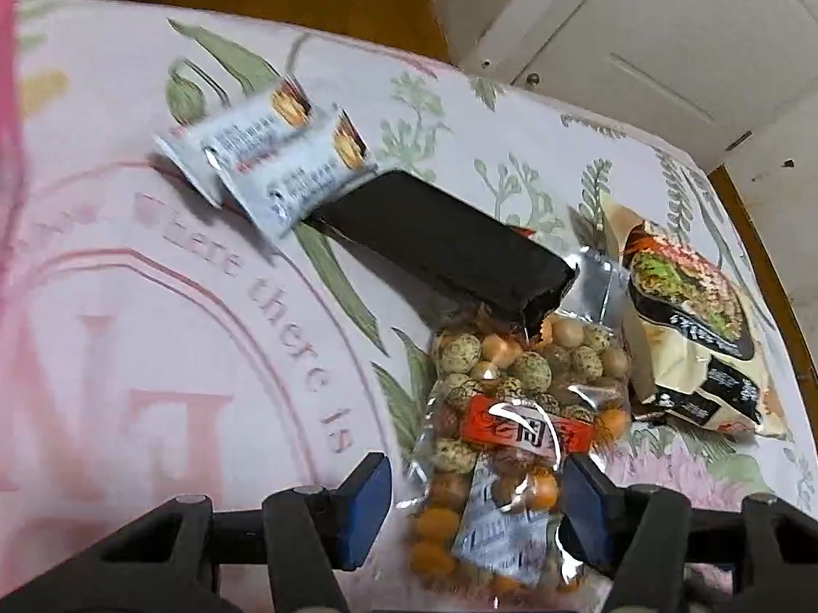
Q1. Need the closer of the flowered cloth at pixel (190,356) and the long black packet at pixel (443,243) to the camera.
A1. The flowered cloth sits closer.

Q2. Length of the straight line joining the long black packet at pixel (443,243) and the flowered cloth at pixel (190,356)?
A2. approx 0.123 m

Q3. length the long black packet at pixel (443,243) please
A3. It measures roughly 0.118 m.

